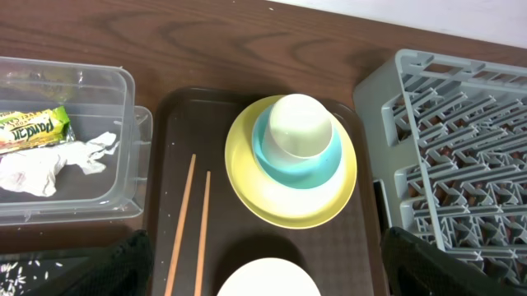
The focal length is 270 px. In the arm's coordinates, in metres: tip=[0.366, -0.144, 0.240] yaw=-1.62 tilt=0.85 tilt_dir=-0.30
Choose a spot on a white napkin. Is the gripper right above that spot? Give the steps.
White napkin: at (30, 167)
Where the gripper would land: (209, 246)
Error right in the image: about -0.188 m
Error up in the image: about 0.073 m
Image right, in the arm's axes = (cos(yaw), sin(yaw)) = (cos(-1.62), sin(-1.62)) = (-0.049, -0.999)
Image up, in the arm's axes = (-sin(yaw), cos(yaw)) = (0.999, -0.049)
Move = error right * image right + error up * image up = -0.188 * (-0.049, -0.999) + 0.073 * (0.999, -0.049) = (0.082, 0.184) m
Target = tip + move = (0.366, -0.144) + (0.082, 0.184) = (0.448, 0.040) m
Distance to move = sqrt(0.082^2 + 0.184^2) = 0.201 m
Lined up (within 0.02 m)? 0.201 >= 0.02, so no
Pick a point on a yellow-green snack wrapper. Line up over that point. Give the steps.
Yellow-green snack wrapper: at (39, 128)
Where the gripper would land: (209, 246)
Error right in the image: about -0.198 m
Error up in the image: about 0.120 m
Image right, in the arm's axes = (cos(yaw), sin(yaw)) = (cos(-1.62), sin(-1.62)) = (-0.049, -0.999)
Image up, in the arm's axes = (-sin(yaw), cos(yaw)) = (0.999, -0.049)
Move = error right * image right + error up * image up = -0.198 * (-0.049, -0.999) + 0.120 * (0.999, -0.049) = (0.130, 0.192) m
Target = tip + move = (0.366, -0.144) + (0.130, 0.192) = (0.496, 0.048) m
Distance to move = sqrt(0.130^2 + 0.192^2) = 0.232 m
Already lined up (within 0.02 m)? 0.232 >= 0.02, so no
